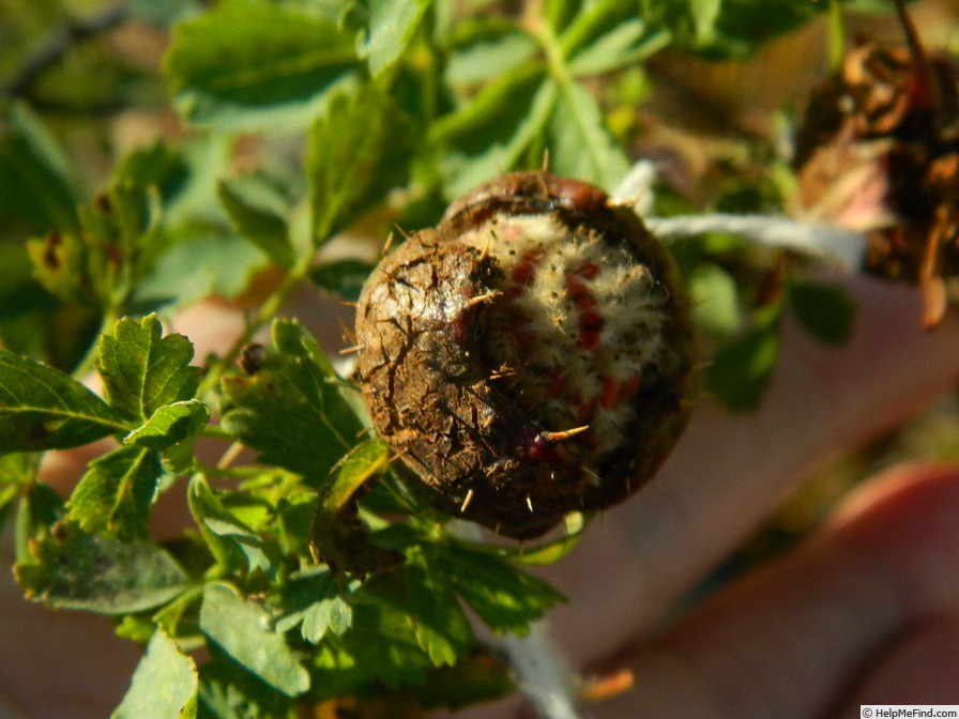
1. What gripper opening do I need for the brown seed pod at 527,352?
1.8 centimetres.
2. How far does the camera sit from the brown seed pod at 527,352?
7.1 centimetres.
